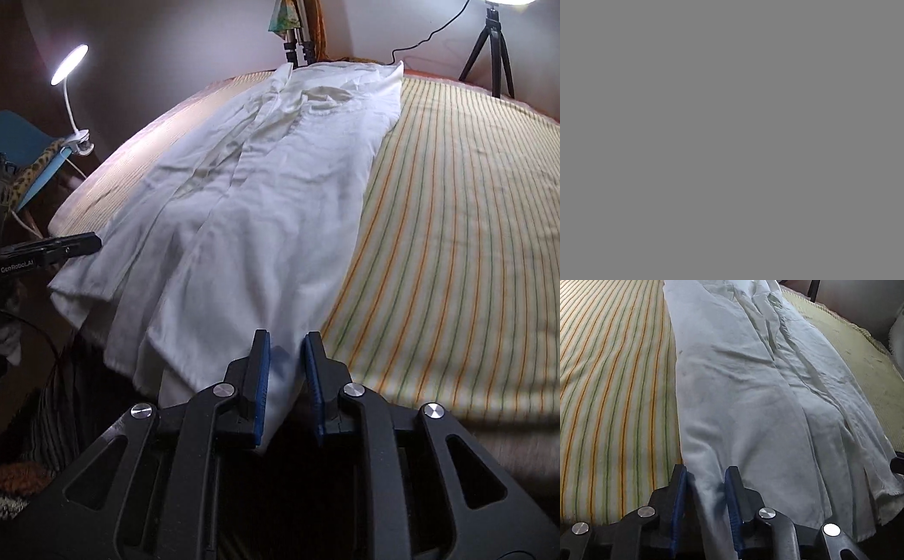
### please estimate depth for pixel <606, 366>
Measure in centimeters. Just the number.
15.0

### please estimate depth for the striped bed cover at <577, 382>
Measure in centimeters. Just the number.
13.2

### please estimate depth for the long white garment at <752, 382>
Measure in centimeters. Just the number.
17.1

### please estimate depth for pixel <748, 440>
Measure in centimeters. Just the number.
14.1

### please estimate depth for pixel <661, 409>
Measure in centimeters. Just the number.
14.7

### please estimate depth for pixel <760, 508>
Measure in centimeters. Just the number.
8.4

